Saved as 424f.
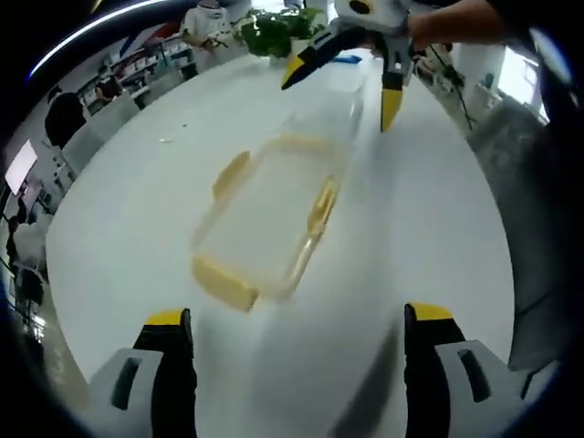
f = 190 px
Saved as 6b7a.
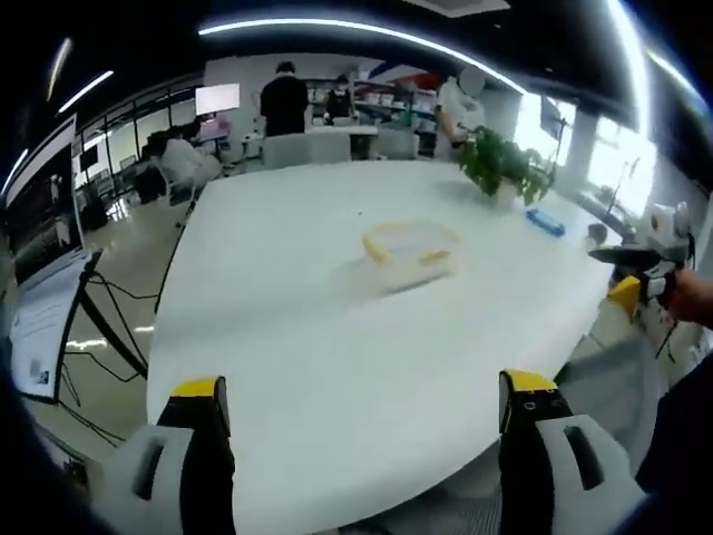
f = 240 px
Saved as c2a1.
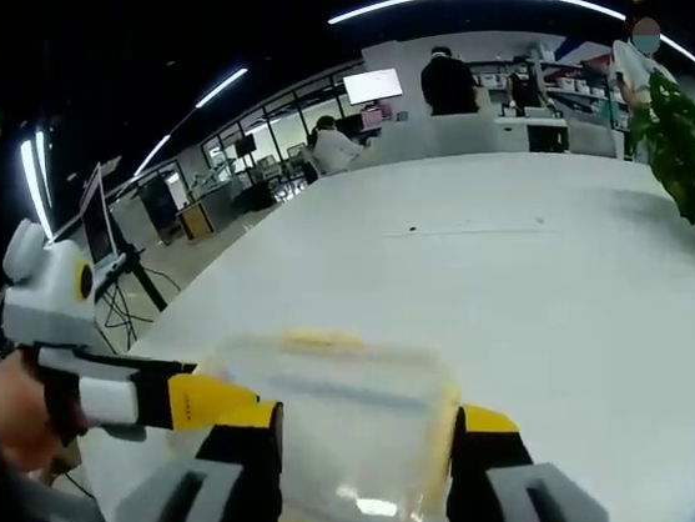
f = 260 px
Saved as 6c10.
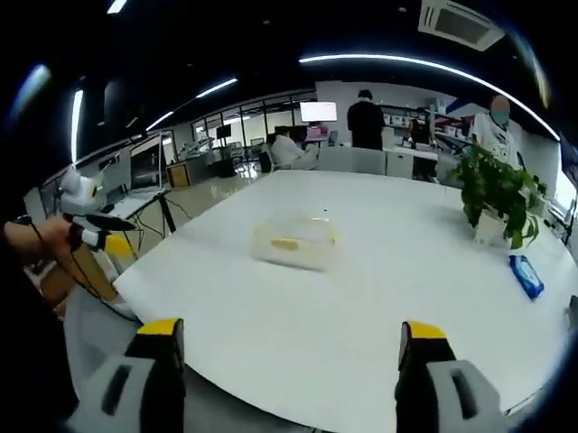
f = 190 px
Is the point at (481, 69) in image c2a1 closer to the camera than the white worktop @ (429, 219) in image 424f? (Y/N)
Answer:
N.
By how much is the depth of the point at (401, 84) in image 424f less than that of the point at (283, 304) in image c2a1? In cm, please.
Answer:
19.7 cm.
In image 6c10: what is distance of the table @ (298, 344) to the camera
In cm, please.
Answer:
Roughly 25.6 cm.
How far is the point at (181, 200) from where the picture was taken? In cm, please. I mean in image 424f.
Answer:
Roughly 20.5 cm.
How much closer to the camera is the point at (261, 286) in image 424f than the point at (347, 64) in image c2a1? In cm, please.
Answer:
421.4 cm.
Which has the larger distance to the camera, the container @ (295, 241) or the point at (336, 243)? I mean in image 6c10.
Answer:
The point at (336, 243).
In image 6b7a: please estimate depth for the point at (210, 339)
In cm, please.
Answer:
Roughly 28.8 cm.
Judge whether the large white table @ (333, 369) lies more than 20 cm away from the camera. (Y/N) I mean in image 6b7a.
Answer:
Y.
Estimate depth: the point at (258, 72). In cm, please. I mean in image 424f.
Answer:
Roughly 54.9 cm.
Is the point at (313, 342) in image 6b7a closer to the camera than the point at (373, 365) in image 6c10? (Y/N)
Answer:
N.
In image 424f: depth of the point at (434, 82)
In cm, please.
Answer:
Roughly 169.8 cm.
